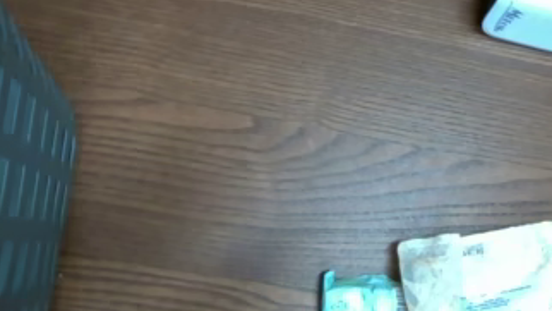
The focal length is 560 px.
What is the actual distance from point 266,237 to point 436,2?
24.0cm

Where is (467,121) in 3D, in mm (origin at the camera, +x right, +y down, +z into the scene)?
(157, -28, 442)

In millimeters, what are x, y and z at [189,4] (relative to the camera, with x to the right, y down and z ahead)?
(-65, -118, 453)

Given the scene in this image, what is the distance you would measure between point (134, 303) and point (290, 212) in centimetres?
12.8

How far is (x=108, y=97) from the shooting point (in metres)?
0.439

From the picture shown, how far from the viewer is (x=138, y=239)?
0.421 m

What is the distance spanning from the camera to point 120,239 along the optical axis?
42.1cm

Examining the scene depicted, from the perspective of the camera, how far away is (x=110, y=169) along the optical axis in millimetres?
430

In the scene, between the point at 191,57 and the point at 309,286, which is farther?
the point at 191,57

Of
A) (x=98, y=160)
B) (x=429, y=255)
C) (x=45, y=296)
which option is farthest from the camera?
(x=98, y=160)

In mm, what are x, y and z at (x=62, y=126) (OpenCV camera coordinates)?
(-128, -17, 362)

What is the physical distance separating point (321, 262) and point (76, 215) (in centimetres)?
18.0

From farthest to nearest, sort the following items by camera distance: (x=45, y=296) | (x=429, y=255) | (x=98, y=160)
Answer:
(x=98, y=160) → (x=429, y=255) → (x=45, y=296)

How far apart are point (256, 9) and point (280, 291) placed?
22.1 centimetres

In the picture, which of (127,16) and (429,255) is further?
(127,16)

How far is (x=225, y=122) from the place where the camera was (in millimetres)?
437

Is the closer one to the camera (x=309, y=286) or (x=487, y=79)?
(x=309, y=286)

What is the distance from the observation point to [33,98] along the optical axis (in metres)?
0.297

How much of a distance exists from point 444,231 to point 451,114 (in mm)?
96

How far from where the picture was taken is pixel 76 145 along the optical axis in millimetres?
405

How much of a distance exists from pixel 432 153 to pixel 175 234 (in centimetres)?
20.7

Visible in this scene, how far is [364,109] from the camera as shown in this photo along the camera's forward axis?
17.40 inches

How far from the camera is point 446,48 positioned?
0.452m
